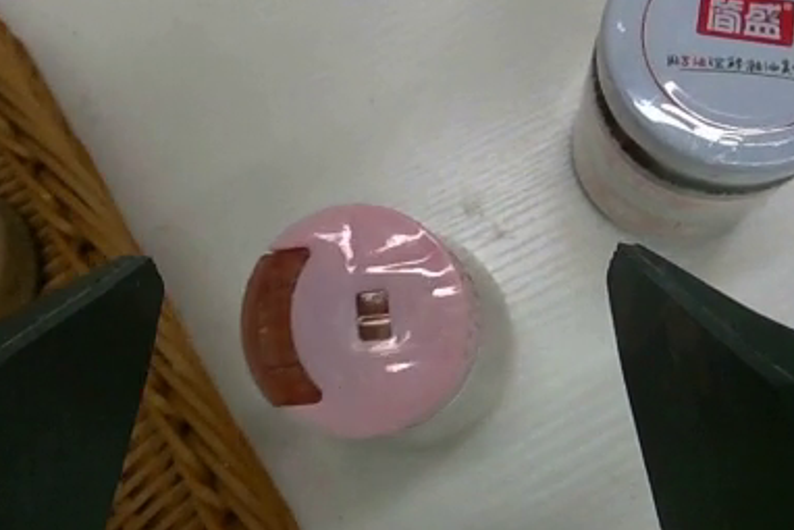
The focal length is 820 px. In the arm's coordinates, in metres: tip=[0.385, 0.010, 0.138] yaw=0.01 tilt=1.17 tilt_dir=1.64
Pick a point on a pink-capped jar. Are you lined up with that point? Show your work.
Pink-capped jar: at (364, 323)
Spot straight below the gripper: (396, 282)
Gap right in the image ≈ -0.006 m
Gap up in the image ≈ -0.008 m
Image right, in the arm's axes = (cos(yaw), sin(yaw)) = (cos(0.01), sin(0.01)) = (1.000, 0.010)
Image up, in the arm's axes = (-sin(yaw), cos(yaw)) = (-0.010, 1.000)
Move = gap right × image right + gap up × image up = -0.006 × (1.000, 0.010) + (-0.008) × (-0.010, 1.000) = (-0.006, -0.008) m
New position = tip + move = (0.385, 0.010) + (-0.006, -0.008) = (0.379, 0.002) m
Distance to move = √((-0.006)² + (-0.008)²) = 0.010 m
Lined up (within 0.02 m)? 0.010 < 0.02, so yes
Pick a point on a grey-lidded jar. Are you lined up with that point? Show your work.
Grey-lidded jar: at (743, 53)
Spot straight below the gripper: (396, 282)
Gap right in the image ≈ 0.074 m
Gap up in the image ≈ 0.048 m
Image right, in the arm's axes = (cos(yaw), sin(yaw)) = (cos(0.01), sin(0.01)) = (1.000, 0.010)
Image up, in the arm's axes = (-sin(yaw), cos(yaw)) = (-0.010, 1.000)
Move = gap right × image right + gap up × image up = 0.074 × (1.000, 0.010) + 0.048 × (-0.010, 1.000) = (0.074, 0.049) m
New position = tip + move = (0.385, 0.010) + (0.074, 0.049) = (0.459, 0.059) m
Distance to move = √(0.074² + 0.049²) = 0.089 m
Lined up (within 0.02 m)? 0.089 ≥ 0.02, so no
